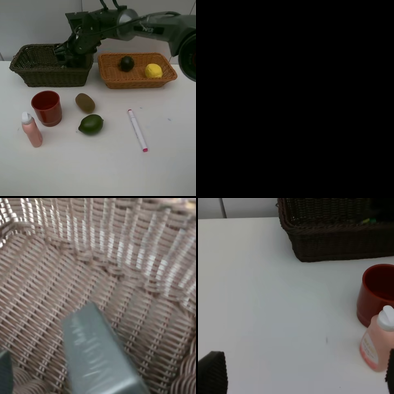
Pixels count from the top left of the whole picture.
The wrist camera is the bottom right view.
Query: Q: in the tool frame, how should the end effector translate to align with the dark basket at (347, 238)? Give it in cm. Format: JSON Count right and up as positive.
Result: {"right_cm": 11.5, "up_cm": 0.8}
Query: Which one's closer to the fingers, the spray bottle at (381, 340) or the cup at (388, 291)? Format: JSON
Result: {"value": "spray bottle"}
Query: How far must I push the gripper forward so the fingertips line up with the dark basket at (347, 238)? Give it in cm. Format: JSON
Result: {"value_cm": 39.0}
